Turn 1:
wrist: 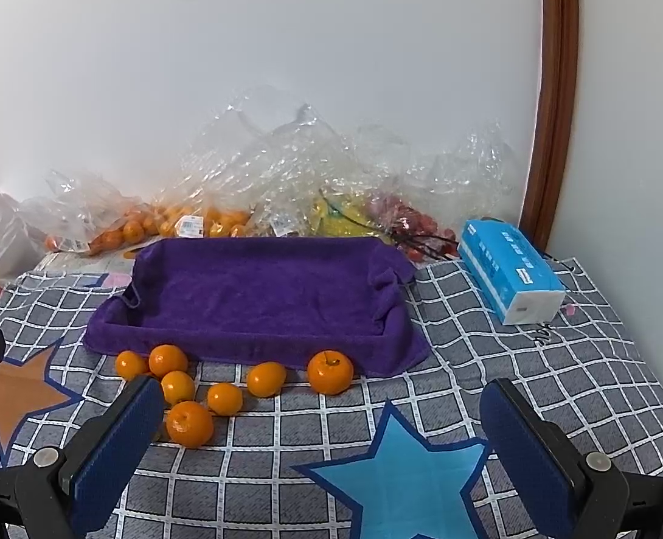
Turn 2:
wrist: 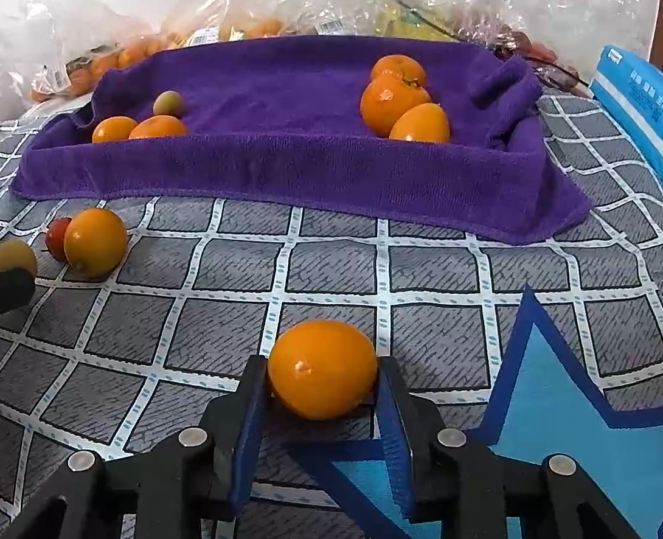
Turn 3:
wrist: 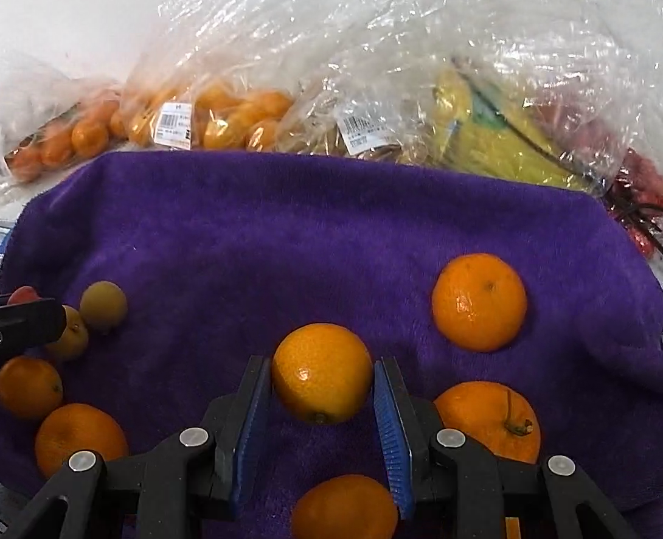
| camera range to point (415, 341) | 159 mm |
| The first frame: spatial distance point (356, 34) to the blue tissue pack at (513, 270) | 441 mm |
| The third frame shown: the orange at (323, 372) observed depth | 108 mm |
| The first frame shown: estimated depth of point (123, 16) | 470 mm |
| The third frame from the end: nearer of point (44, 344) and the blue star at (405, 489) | the blue star at (405, 489) |
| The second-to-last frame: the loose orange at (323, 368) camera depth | 103 mm |
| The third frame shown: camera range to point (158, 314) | 173 mm |
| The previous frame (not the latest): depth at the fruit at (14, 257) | 129 mm |
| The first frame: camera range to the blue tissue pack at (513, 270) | 412 mm |
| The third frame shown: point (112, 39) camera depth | 300 mm |
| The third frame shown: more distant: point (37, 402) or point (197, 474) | point (37, 402) |
